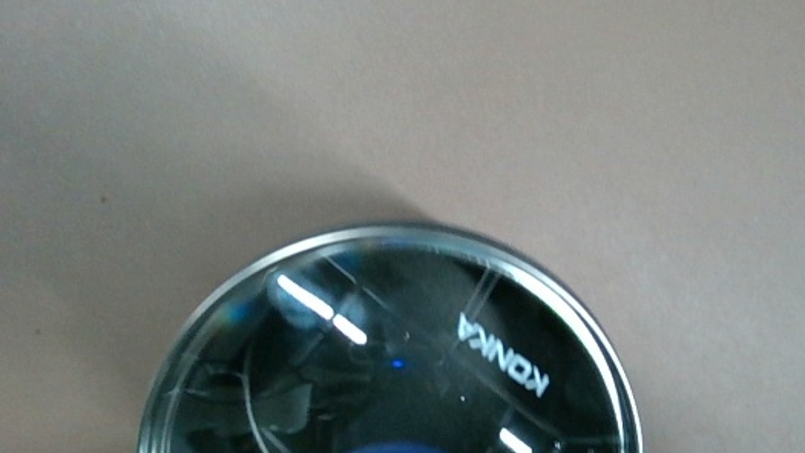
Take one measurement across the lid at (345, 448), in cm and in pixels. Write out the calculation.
Physical size ≈ 16.9 cm
Endpoints: (140, 448), (640, 448)
Size in pixels = 640 - 140 = 500 px
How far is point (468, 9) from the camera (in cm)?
25.7
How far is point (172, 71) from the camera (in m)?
0.250
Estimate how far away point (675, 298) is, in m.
0.291
